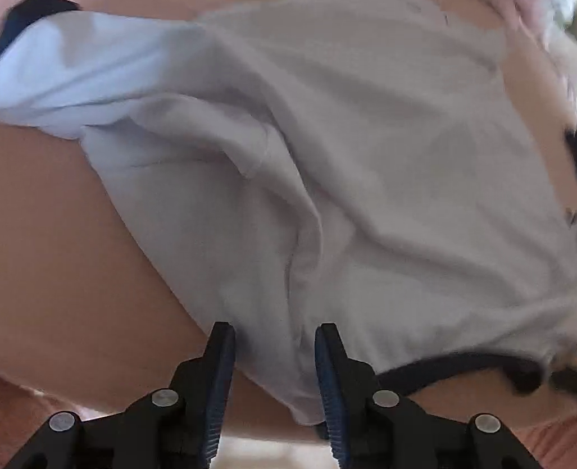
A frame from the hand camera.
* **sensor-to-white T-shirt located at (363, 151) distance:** 7 inches
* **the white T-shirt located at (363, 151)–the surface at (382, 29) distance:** 6 inches
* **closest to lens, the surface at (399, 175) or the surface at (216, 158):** the surface at (216, 158)
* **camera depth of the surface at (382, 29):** 10 inches
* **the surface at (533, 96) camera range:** 16 inches
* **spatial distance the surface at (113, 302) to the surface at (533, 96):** 23 inches
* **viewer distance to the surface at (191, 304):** 5 inches
